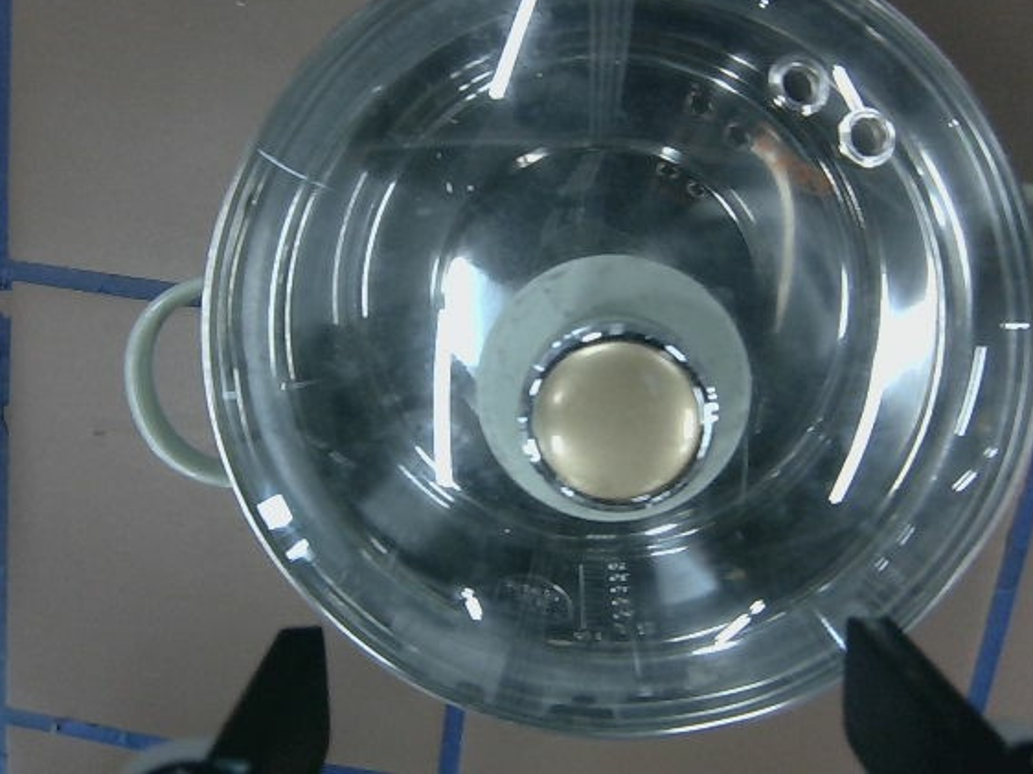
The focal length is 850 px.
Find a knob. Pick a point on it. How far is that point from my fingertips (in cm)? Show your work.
Where the fingertips would meet: pixel (579, 640), depth ~ 16.0 cm
Knob: pixel (614, 427), depth ~ 19.1 cm
Forward = object depth - fingertip depth = 19.1 - 16.0 = 3.1 cm
Right of the fingertips ~ 1.0 cm
Down from the fingertips ~ -3.6 cm
Straight-line distance = sqrt(forward**2 + right**2 + down**2) = sqrt(3.1**2 + 1.0**2 + (-3.6)**2) = 4.9 cm
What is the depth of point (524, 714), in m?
0.264
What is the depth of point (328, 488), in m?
0.275
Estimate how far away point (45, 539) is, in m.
0.425
